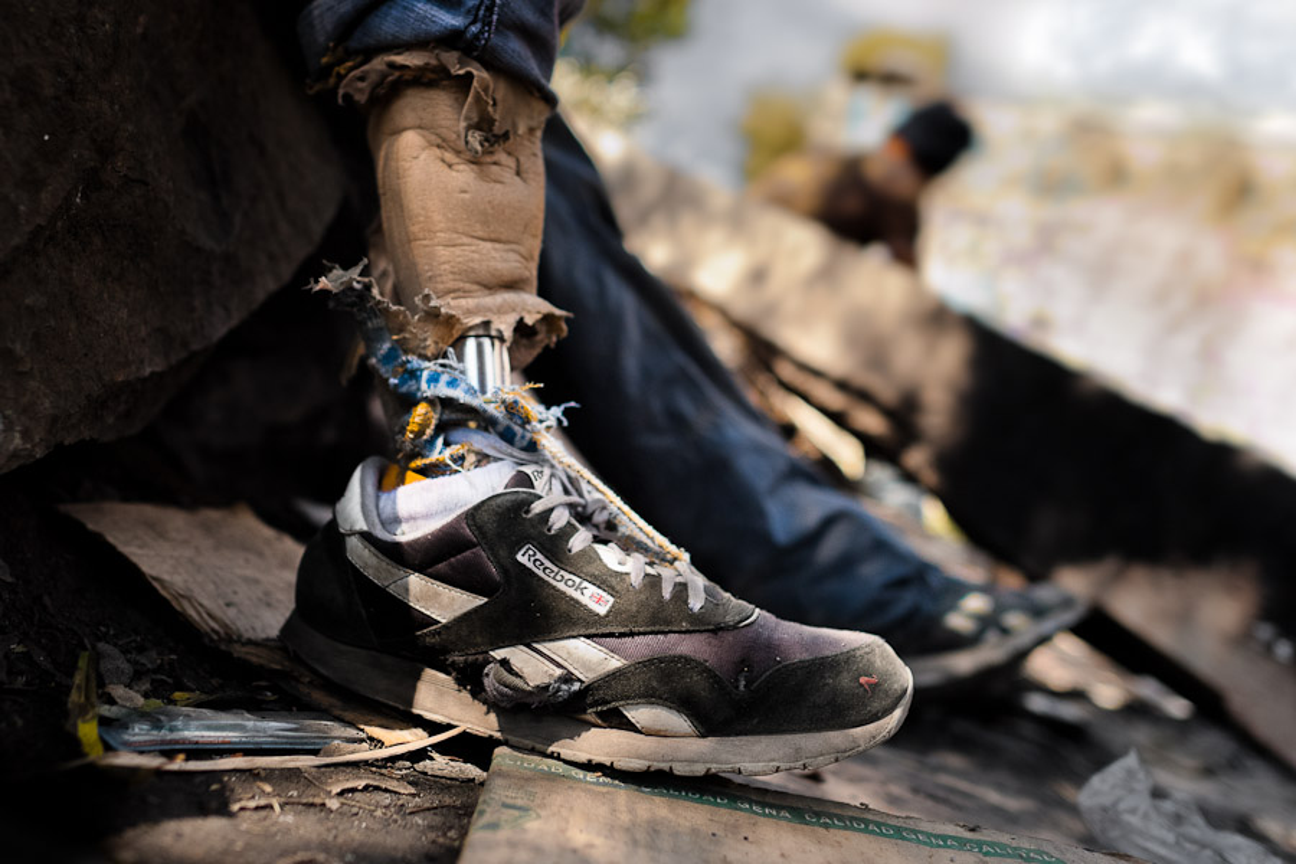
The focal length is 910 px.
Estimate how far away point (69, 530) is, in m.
0.479
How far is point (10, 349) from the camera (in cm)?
38.6
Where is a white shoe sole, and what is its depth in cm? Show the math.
Pixel: (569, 730)
Edges: (280, 635), (884, 739)
Apparent size = √((884 - 280)² + (739 - 635)²) = 613 px
Real size ≈ 27.5 cm
Depth = focal length · real size / apparent size = 910 · 27.5 / 613 = 40.8 cm
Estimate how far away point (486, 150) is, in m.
0.449
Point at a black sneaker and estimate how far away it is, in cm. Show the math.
Pixel: (572, 634)
Edges: (304, 556), (896, 725)
Apparent size = √((896 - 304)² + (725 - 556)²) = 616 px
Real size ≈ 27.5 cm
Depth = focal length · real size / apparent size = 910 · 27.5 / 616 = 40.6 cm
